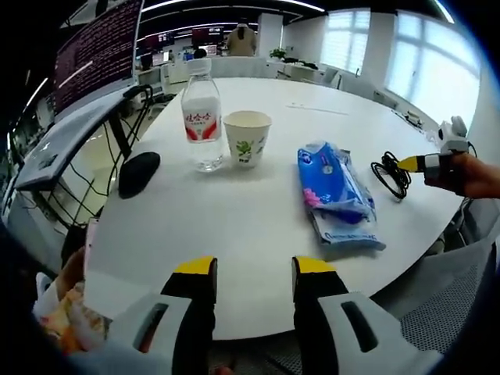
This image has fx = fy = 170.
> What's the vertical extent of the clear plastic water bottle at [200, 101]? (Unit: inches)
6.6 in
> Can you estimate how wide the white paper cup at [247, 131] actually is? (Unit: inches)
2.3 in
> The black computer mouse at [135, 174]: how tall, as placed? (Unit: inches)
1.2 in
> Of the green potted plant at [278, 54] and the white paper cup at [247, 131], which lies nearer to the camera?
the white paper cup
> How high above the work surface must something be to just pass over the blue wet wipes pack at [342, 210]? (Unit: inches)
1.8 in
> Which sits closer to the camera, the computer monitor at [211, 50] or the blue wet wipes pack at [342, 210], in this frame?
the blue wet wipes pack
